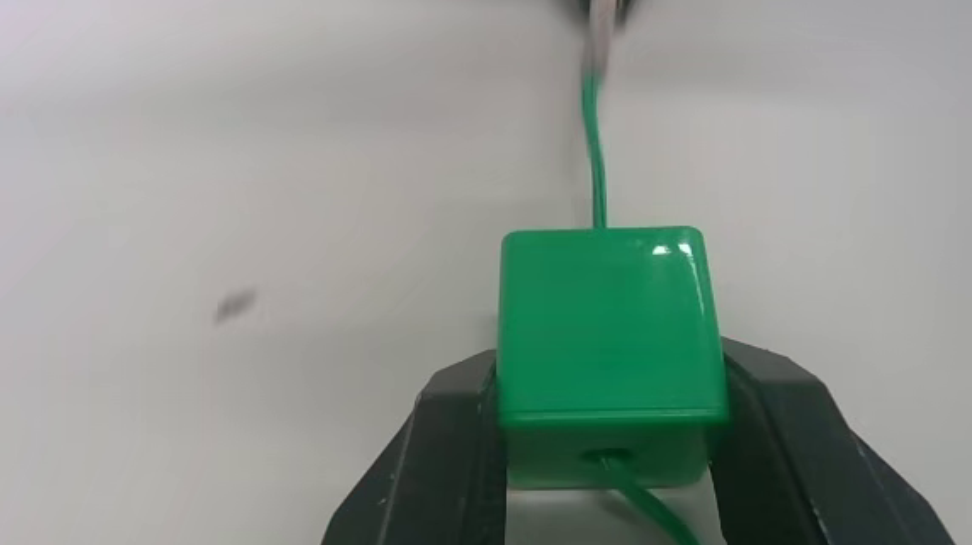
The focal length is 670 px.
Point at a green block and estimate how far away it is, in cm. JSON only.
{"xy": [609, 342], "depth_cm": 8.3}
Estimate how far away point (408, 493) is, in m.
0.064
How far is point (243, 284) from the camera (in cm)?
11.7
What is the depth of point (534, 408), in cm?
7.9
